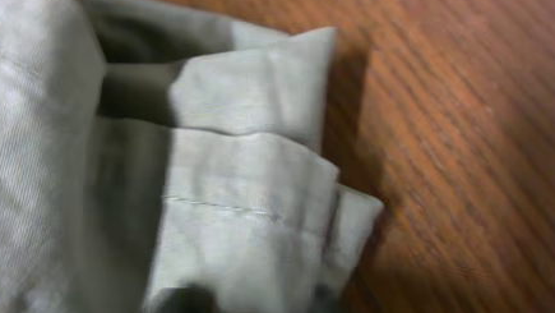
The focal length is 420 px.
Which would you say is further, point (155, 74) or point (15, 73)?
point (155, 74)

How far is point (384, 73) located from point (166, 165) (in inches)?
2.89

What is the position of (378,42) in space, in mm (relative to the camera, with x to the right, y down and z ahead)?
(32, -36, 137)

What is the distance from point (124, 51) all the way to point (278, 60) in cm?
5.2

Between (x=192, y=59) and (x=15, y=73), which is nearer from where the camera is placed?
(x=15, y=73)

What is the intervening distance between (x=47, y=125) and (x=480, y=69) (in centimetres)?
12.6

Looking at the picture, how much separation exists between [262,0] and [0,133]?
0.091m

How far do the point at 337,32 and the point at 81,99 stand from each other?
82 mm

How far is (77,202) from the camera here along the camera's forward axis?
10.2 centimetres

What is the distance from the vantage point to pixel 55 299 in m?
0.096

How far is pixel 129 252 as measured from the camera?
10.7 cm

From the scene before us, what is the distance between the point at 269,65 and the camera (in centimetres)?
11.5

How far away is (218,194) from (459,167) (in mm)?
72

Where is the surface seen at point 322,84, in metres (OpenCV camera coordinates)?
(0.012, -0.020, 0.116)

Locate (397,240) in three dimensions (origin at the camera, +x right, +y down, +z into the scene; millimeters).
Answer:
(34, 24, 120)

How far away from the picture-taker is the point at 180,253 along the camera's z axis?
10.1 centimetres

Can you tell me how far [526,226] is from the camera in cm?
12.1

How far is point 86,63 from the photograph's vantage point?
10.8 cm

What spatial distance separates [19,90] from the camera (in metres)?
0.097

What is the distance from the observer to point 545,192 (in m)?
0.123

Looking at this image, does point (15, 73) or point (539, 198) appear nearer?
point (15, 73)
